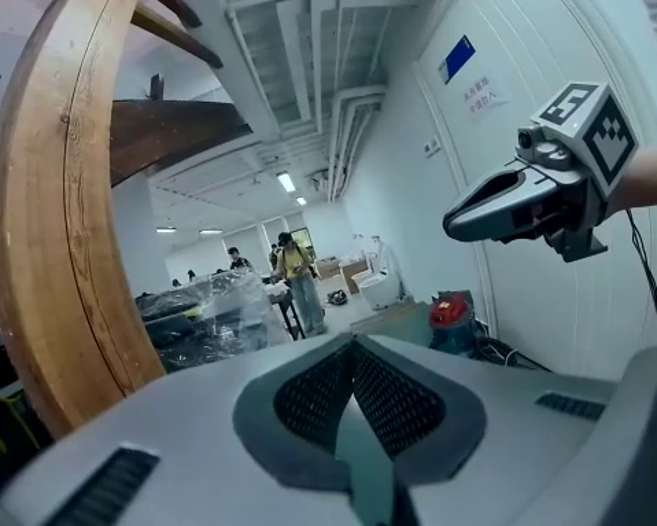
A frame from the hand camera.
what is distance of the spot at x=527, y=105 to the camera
Looks like 449 mm.

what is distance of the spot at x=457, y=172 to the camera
Looks like 1063 mm.

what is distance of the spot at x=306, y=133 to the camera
Looks like 2090 mm.

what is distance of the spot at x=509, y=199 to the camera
Looks like 125 mm.

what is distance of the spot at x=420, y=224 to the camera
Looks like 1925 mm.

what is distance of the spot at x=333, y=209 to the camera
Looks like 4745 mm.

